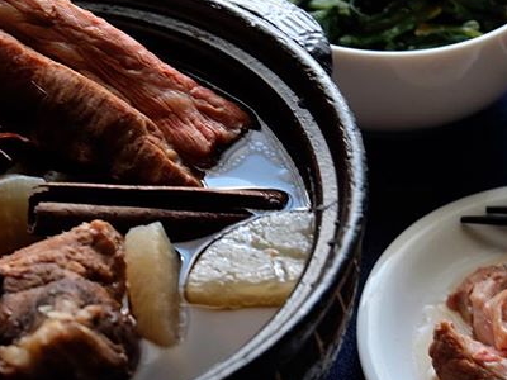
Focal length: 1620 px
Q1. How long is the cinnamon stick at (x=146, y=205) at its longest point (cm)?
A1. 7.6 cm.

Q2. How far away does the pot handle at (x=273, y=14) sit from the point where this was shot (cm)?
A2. 52.2 cm.

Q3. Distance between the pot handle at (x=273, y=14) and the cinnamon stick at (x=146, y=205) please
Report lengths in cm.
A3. 8.3 cm.

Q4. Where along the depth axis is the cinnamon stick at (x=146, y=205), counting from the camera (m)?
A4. 0.483 m.

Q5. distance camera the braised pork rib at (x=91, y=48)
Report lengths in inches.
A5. 19.8 in.

